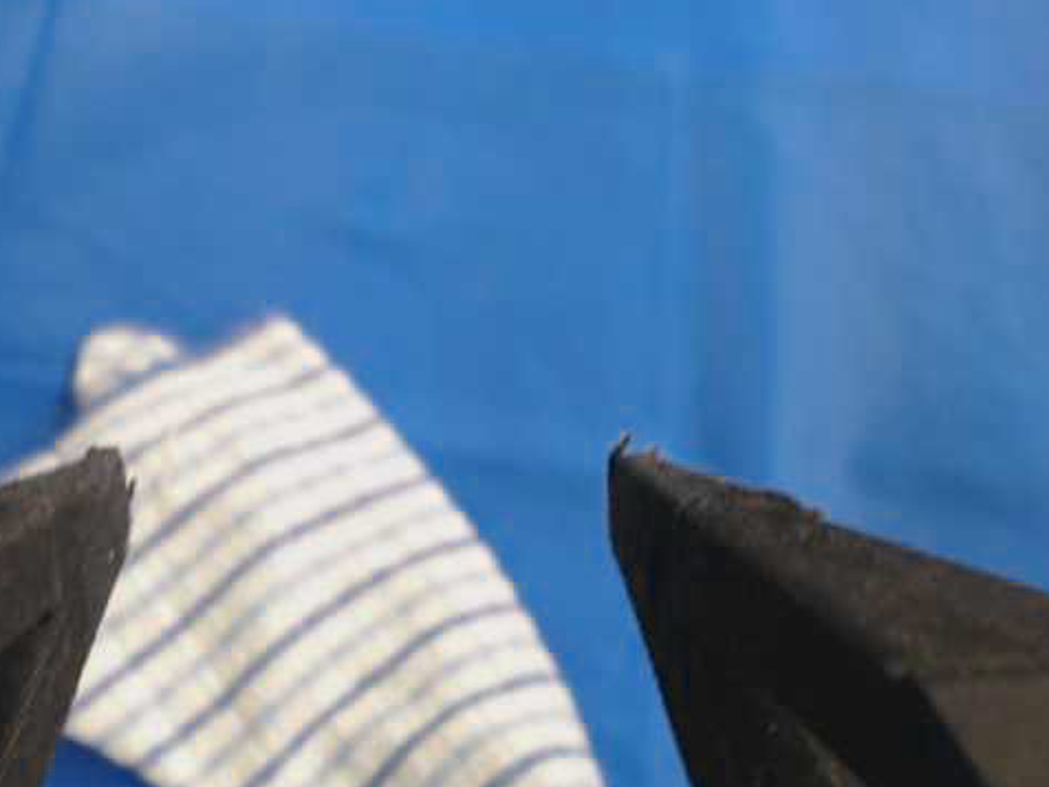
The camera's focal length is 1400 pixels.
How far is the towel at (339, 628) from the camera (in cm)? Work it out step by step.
True span ≈ 13.6 cm
Endpoints: (149, 782), (470, 524)
Span in the image = √((470 - 149)² + (782 - 524)²) = 412 px
Depth = focal length · true span / span in the image = 1400 · 13.6 / 412 = 46.2 cm
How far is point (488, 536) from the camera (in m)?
0.49
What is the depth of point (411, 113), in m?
0.58
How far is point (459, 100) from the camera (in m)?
0.58
